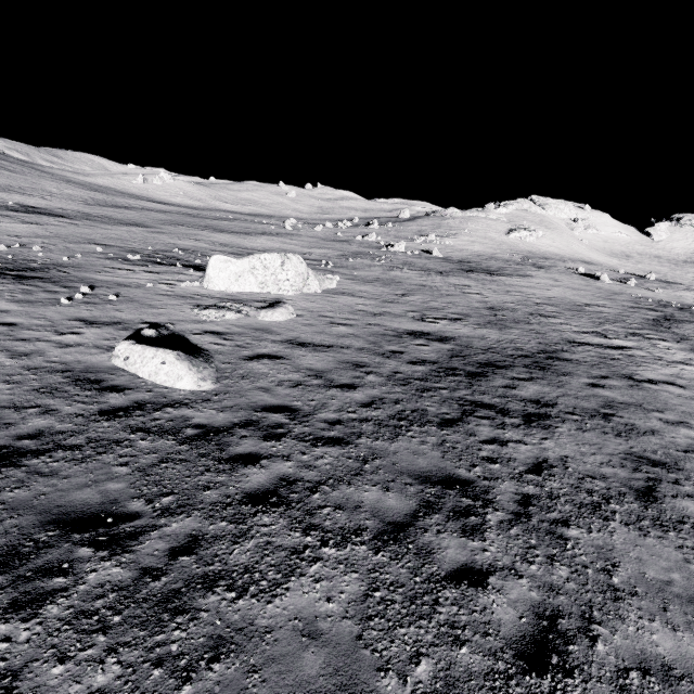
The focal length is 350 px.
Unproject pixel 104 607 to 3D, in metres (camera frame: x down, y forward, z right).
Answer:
(2.89, 3.85, -2.69)

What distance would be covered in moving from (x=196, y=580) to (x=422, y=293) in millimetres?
24110

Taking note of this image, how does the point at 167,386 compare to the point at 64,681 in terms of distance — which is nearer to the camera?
the point at 64,681

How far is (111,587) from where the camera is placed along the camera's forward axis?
13.3ft

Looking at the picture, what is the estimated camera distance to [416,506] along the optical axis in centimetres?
597

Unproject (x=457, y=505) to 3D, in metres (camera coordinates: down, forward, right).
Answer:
(2.81, 6.14, 1.95)

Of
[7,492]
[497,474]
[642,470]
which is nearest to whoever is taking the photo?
[7,492]

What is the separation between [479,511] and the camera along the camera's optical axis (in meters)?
6.10

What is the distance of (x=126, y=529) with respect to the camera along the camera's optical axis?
15.8 ft

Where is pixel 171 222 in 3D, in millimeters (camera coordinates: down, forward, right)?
(-15006, 41938, -21165)

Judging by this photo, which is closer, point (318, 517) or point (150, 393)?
point (318, 517)

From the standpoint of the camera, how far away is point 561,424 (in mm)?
9828

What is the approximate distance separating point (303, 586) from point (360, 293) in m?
20.4

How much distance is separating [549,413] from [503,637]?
765 cm

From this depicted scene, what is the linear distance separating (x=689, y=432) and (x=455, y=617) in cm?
1117

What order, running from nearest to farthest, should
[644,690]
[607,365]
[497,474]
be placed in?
[644,690] → [497,474] → [607,365]

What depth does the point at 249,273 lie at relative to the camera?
18.2 m

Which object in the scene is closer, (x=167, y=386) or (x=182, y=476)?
(x=182, y=476)

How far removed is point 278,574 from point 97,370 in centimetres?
748

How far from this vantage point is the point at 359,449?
7301mm

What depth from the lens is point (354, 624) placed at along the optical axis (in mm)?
4051

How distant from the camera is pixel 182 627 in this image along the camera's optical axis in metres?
3.77

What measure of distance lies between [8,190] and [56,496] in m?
56.9
